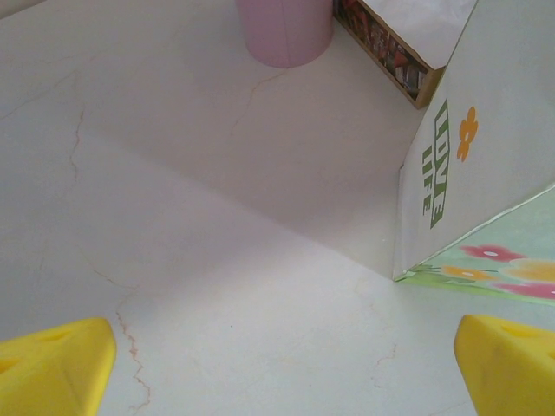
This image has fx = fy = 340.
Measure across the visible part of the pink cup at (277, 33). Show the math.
Physical size ≈ 9.9 cm
Endpoints: (244, 33), (332, 33)
Size in the image = 332 - 244 = 88 px
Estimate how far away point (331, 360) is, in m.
0.278
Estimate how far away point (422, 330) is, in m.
0.277
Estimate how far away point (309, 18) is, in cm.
33.8
